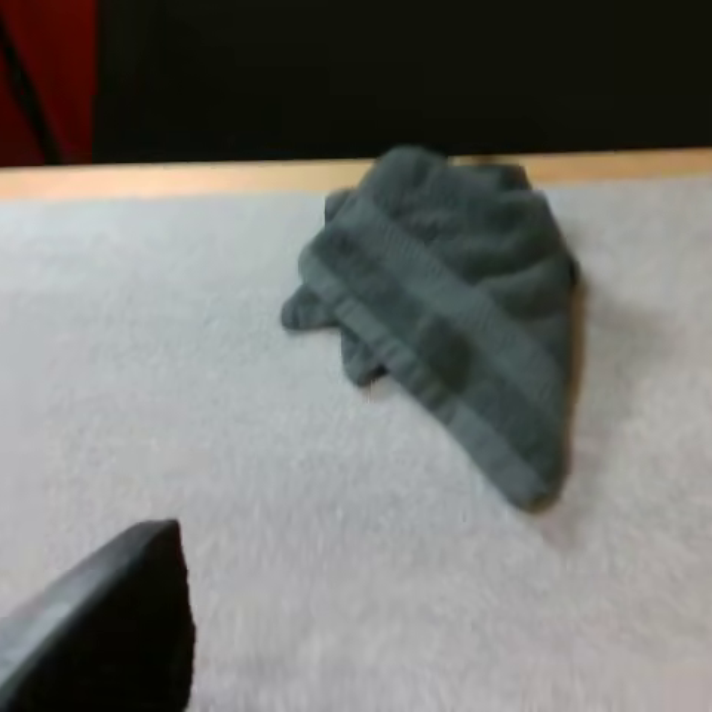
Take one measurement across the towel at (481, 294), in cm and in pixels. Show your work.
Real size: about 16.1 cm
Edges: (408, 391), (547, 209)
Size in the image = sqrt((547 - 408)^2 + (391 - 209)^2) = 229 px
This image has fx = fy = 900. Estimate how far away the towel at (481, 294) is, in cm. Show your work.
Depth = focal length * real size / size in the image = 900 * 16.1 / 229 = 63.3 cm
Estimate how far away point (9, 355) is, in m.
0.71
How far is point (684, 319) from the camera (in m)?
0.64
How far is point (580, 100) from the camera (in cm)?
110.6
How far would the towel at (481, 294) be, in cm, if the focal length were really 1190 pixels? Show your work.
Depth = focal length * real size / size in the image = 1190 * 16.1 / 229 = 83.7 cm
